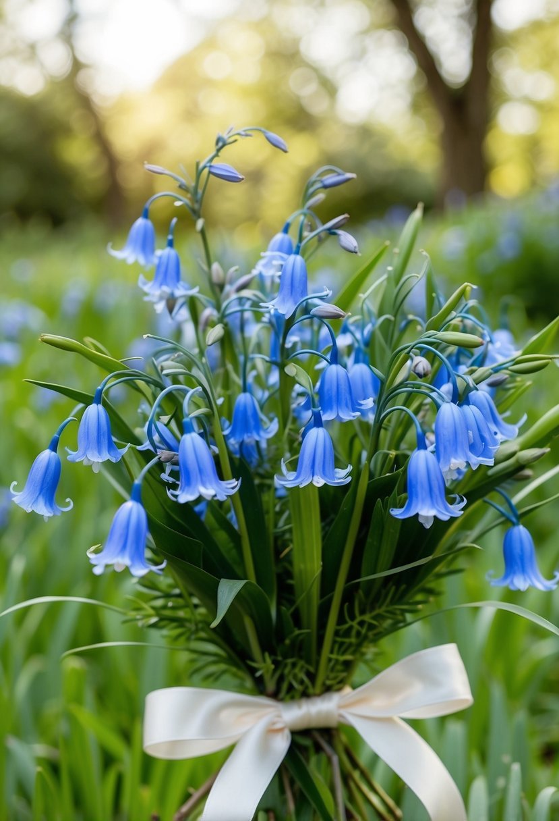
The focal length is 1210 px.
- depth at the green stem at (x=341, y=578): 14.4 inches.
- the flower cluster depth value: 14.9 inches.
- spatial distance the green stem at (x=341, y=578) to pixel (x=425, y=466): 2.2 inches.
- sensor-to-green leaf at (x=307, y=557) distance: 14.4 inches.
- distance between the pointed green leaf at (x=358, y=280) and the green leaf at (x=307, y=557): 3.8 inches.
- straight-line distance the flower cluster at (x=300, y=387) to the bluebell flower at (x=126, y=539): 3.3 inches.
